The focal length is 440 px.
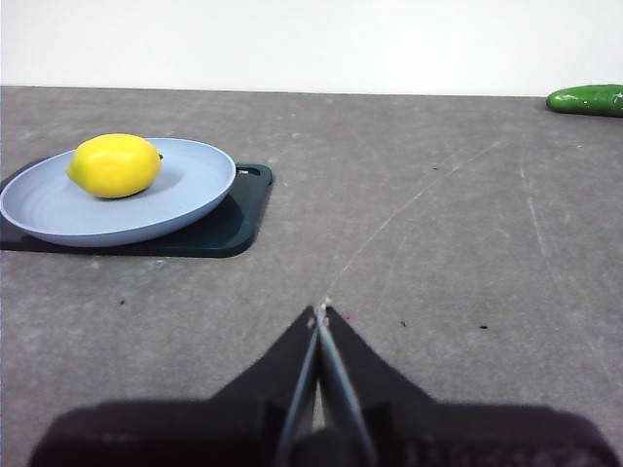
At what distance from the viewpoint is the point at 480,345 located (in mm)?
279

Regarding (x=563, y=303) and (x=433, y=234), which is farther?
(x=433, y=234)

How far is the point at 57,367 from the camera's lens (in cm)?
26.5

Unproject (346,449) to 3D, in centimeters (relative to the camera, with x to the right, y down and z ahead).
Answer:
(0.5, 4.3, 8.7)

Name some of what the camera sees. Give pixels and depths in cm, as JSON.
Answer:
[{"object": "lemon", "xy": [115, 165], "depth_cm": 38.1}, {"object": "dark green elongated vegetable", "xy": [586, 97], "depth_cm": 62.4}, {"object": "plate", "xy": [185, 198], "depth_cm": 41.3}, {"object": "tray", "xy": [242, 209], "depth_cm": 40.4}]

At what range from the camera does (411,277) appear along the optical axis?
33.4 cm

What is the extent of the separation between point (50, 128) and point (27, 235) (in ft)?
0.926

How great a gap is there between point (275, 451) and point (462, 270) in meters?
0.296

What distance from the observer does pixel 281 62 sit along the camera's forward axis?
0.714 m

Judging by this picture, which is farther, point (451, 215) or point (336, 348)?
point (451, 215)

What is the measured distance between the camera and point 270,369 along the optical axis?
0.296 feet

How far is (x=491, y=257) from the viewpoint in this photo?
0.355m

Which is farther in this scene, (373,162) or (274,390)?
(373,162)

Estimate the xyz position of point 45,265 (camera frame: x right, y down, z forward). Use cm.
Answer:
(-21.6, 2.6, 34.8)

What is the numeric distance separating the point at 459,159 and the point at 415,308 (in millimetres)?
267

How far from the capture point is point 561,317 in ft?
0.980

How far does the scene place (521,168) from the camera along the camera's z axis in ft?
1.606

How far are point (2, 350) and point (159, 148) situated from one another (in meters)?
0.258
